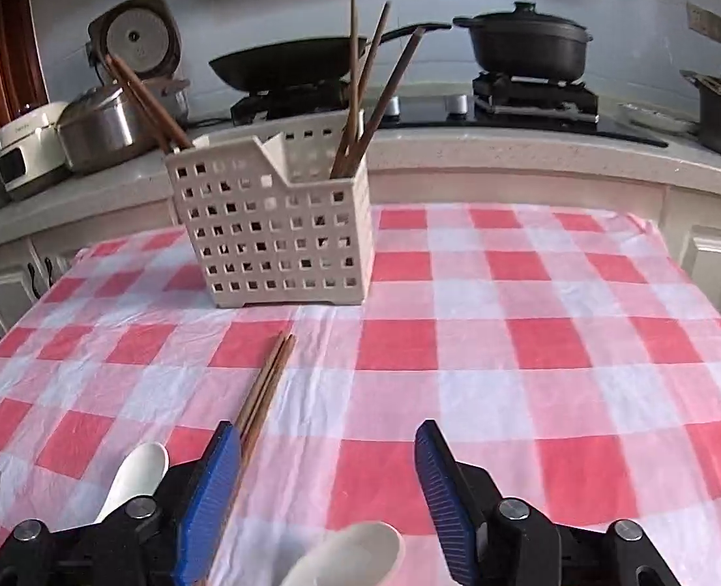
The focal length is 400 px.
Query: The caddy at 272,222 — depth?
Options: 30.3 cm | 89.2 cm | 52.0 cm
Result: 30.3 cm
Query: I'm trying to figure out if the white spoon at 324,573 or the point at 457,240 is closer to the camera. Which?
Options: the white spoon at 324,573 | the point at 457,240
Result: the white spoon at 324,573
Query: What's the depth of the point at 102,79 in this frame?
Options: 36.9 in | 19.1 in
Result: 36.9 in
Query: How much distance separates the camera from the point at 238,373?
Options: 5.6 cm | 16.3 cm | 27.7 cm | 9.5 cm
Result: 27.7 cm
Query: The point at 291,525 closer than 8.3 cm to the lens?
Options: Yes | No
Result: No
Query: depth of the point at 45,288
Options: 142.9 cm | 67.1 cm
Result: 67.1 cm
